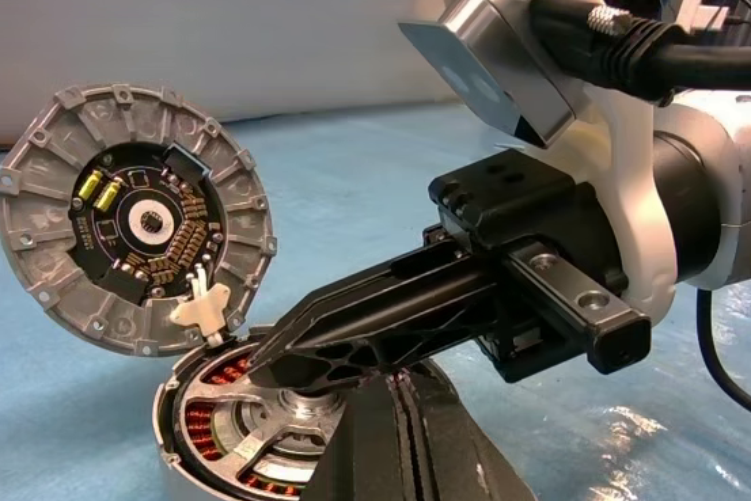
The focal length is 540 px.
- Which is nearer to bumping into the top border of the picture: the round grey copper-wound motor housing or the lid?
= the round grey copper-wound motor housing
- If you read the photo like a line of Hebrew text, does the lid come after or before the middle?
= after
